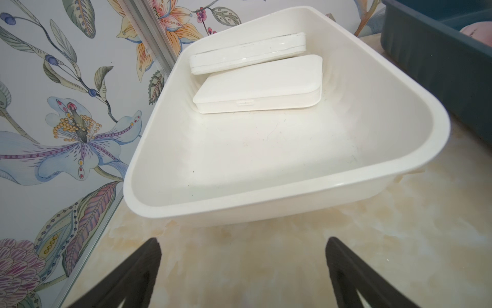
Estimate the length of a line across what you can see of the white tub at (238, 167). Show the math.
Actual span ≈ 24.1 cm
Edges: (138, 145), (417, 83)
Apparent span = √((417 - 138)² + (145 - 83)²) = 286 px
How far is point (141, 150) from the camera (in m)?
0.167
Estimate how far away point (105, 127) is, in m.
0.305
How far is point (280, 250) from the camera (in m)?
0.148
